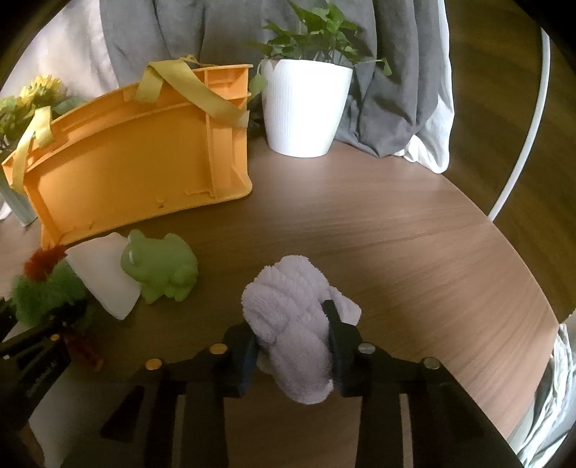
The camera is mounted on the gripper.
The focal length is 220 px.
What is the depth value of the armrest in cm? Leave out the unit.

can't see any armrest

